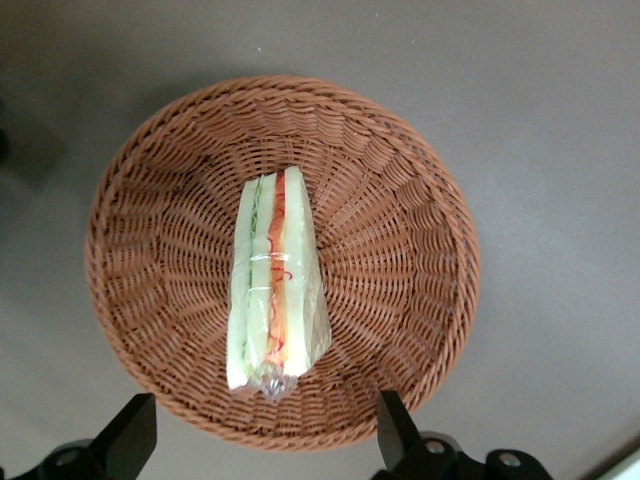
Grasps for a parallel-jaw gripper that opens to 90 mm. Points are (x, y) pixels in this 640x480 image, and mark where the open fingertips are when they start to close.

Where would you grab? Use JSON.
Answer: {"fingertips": [[212, 338], [338, 332]]}

